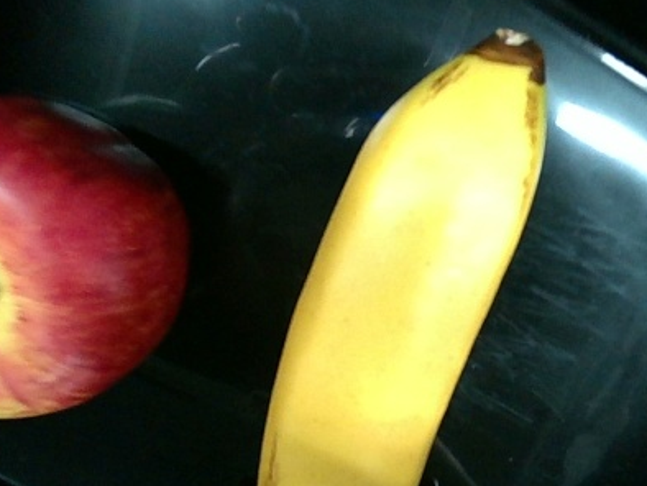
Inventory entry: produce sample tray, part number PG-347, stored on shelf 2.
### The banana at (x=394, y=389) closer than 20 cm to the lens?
yep

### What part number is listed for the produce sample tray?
The part number listed is PG-347.

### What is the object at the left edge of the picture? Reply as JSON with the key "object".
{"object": "apple"}

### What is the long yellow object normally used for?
Eating as food

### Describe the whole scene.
A yellow banana and a red apple with some yellow streaks lie on a dark, shiny surface. Both fruits are partly cut off by the edge of the picture. The surface has light scratches and bright reflections, especially on the right.

